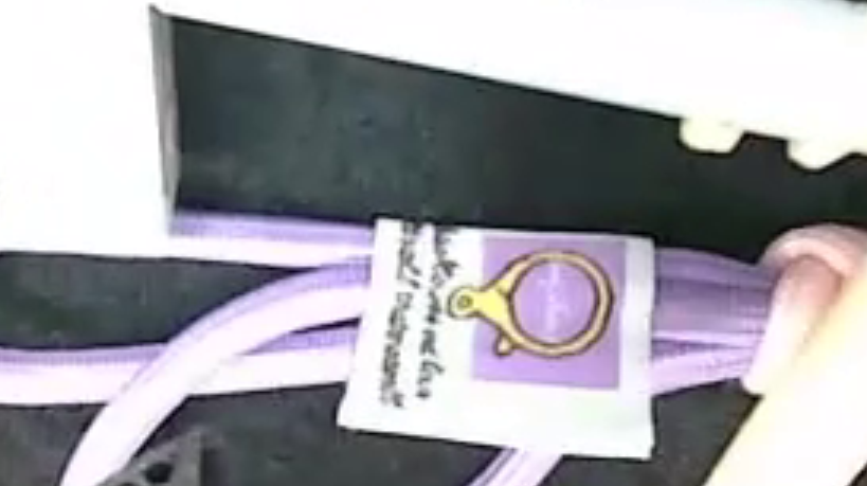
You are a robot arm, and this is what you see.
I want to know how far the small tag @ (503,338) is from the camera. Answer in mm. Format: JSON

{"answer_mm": 147}

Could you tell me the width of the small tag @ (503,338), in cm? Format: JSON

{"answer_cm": 3.0}

